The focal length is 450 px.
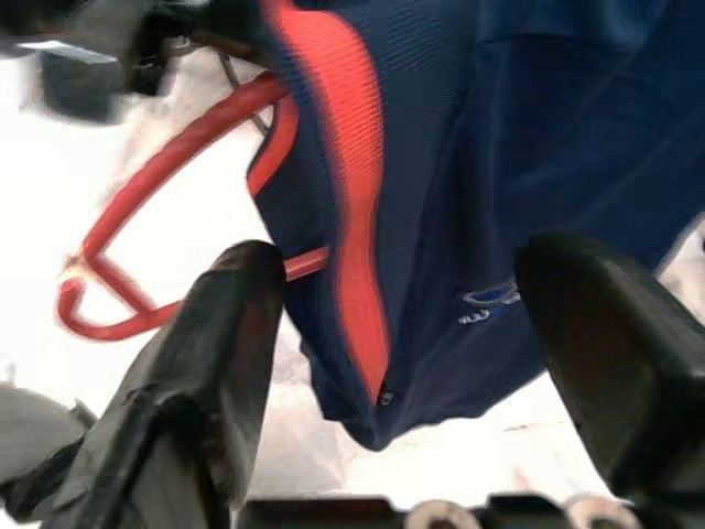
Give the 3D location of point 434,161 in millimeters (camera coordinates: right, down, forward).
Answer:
(19, -22, 102)

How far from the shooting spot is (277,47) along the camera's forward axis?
7.4cm

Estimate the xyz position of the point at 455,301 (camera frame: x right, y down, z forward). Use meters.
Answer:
(0.042, 0.018, 0.182)

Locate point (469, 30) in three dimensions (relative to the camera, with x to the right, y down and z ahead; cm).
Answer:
(2.4, -4.7, 9.1)

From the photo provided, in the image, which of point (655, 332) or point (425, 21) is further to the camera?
point (425, 21)

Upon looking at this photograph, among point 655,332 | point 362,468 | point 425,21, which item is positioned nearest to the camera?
point 655,332

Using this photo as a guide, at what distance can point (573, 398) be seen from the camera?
78 millimetres

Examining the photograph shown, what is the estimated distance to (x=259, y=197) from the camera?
106mm

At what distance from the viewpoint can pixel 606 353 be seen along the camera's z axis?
6.9cm

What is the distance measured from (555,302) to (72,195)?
38.42 inches

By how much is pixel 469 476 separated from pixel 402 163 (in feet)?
2.568

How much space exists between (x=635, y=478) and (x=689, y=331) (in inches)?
0.92

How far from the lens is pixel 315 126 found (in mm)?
73

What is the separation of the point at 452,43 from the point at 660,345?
0.214ft

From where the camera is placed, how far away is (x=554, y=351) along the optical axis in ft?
0.278

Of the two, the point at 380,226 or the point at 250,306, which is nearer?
the point at 250,306

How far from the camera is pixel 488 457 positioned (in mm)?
761

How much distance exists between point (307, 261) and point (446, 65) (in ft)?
0.170

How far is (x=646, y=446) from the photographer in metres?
0.062

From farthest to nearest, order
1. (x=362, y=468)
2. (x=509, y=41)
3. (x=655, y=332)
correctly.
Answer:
(x=362, y=468)
(x=509, y=41)
(x=655, y=332)

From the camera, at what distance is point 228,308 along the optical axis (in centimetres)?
6.6

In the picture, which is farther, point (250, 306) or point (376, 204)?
point (376, 204)
